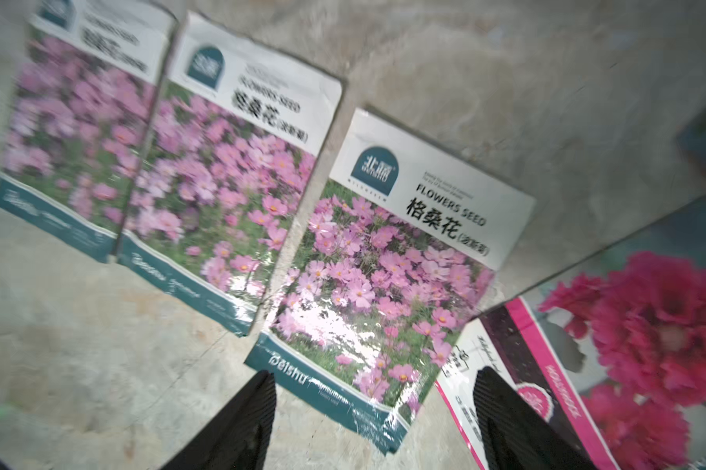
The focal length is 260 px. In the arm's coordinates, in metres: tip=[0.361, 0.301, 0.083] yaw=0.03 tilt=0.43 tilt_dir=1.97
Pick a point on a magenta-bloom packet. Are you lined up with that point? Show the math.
Magenta-bloom packet: pixel (637, 345)
Where the gripper would land: (386, 313)
Gap right in the image ≈ 0.138 m
Gap up in the image ≈ -0.009 m
Image right, in the arm's axes = (cos(yaw), sin(yaw)) = (cos(0.03), sin(0.03)) = (1.000, 0.030)
Image up, in the arm's axes = (-sin(yaw), cos(yaw)) = (-0.030, 1.000)
Move = gap right × image right + gap up × image up = 0.138 × (1.000, 0.030) + (-0.009) × (-0.030, 1.000) = (0.138, -0.005) m
Target = tip + move = (0.361, 0.301) + (0.138, -0.005) = (0.499, 0.296) m
Length of the move = √(0.138² + (-0.005)²) = 0.138 m
Lined up (within 0.02 m)? 0.138 ≥ 0.02, so no
